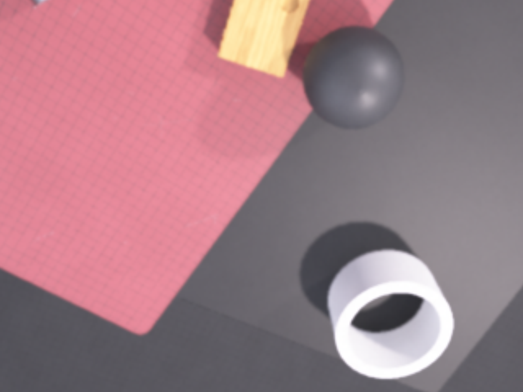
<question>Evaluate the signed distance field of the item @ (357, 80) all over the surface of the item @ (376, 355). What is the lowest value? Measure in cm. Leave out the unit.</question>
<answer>12.3</answer>
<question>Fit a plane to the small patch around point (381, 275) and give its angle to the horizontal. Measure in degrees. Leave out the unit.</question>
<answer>90</answer>
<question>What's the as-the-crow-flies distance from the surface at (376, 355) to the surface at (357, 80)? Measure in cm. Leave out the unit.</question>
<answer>24.7</answer>
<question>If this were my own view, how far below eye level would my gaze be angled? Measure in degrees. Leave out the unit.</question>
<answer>65</answer>
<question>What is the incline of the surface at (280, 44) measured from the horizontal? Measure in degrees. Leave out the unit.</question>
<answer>0</answer>
